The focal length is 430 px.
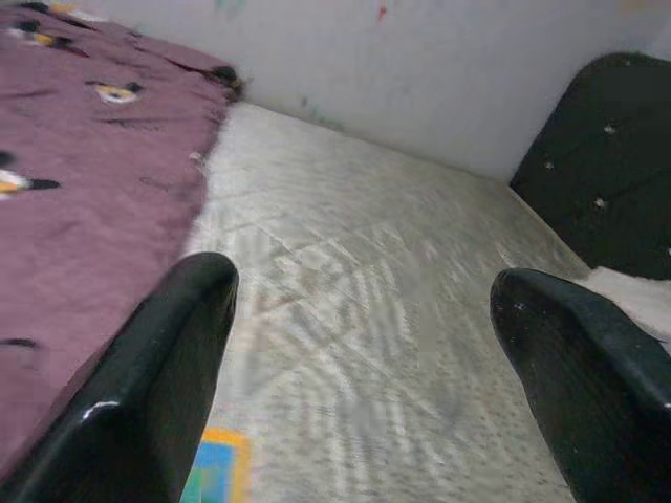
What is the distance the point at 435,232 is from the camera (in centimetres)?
104.1

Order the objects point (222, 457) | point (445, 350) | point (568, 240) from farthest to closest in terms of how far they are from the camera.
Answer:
point (568, 240)
point (445, 350)
point (222, 457)

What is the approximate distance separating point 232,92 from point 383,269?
2.497ft

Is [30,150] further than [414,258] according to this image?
No

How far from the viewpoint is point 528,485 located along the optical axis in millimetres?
524

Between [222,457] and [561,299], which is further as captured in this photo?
[222,457]

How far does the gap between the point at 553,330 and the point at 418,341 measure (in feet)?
2.025

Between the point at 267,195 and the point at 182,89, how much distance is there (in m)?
0.448

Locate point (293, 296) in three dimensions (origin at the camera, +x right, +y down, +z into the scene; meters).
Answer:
(-0.071, 0.070, 0.656)

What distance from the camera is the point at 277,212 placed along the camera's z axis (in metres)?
0.847

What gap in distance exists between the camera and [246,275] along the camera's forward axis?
65.6 cm

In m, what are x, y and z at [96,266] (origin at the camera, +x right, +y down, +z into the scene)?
(-0.301, 0.020, 0.526)

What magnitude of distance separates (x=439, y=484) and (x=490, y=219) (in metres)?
0.921

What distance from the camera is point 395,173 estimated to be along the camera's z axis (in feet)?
4.226

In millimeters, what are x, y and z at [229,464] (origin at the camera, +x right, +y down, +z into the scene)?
(-107, 208, 411)

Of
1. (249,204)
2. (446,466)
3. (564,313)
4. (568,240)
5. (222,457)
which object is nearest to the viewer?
(564,313)

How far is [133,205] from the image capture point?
2.156ft

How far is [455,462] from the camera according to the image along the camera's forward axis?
512mm

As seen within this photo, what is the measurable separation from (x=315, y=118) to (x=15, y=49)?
79.0 cm

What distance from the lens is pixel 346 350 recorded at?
1.972 ft

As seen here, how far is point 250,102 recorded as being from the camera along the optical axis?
4.430ft

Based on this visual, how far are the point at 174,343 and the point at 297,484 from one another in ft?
1.377

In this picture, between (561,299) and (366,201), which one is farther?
(366,201)
